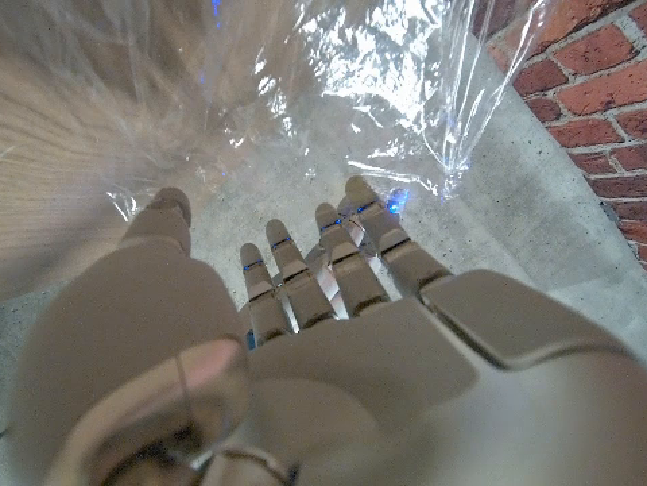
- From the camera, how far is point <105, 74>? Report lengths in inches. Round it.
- It's roughly 6 inches from the lens.
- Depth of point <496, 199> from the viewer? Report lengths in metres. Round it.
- Roughly 0.79 metres.
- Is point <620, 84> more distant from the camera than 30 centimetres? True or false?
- True
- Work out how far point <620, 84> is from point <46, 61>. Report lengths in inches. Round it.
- approx 29 inches
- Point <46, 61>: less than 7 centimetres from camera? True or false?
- False
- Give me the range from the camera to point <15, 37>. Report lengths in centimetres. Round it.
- Depth: 10 centimetres.
